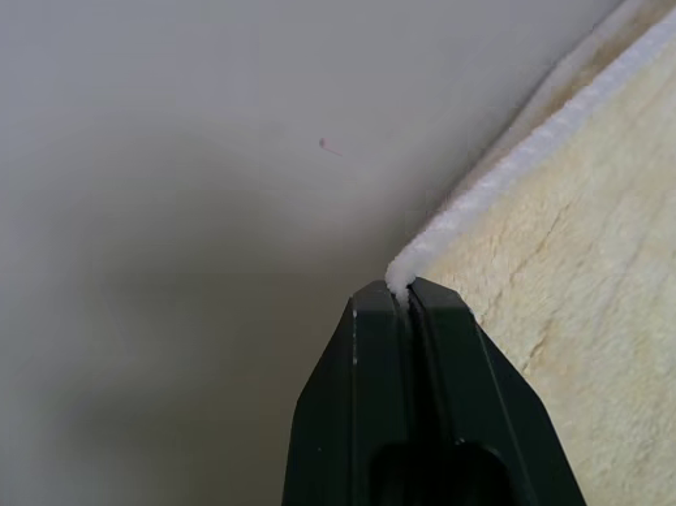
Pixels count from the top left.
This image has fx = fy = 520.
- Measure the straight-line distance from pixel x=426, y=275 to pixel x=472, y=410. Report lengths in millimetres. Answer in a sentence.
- The vector from pixel x=426, y=275 to pixel x=472, y=410 has a length of 37 millimetres.
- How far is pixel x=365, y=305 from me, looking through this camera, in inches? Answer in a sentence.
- Pixel x=365, y=305 appears at a camera distance of 3.1 inches.
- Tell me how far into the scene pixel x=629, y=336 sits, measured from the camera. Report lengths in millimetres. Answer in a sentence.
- Along the camera's viewing axis, pixel x=629, y=336 is 112 millimetres out.
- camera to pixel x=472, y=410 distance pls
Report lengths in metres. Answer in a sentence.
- Along the camera's viewing axis, pixel x=472, y=410 is 0.062 metres out.
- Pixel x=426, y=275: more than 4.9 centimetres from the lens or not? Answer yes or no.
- yes
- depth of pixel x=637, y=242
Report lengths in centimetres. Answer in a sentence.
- Relative to the camera, pixel x=637, y=242 sits at a depth of 12.5 centimetres.
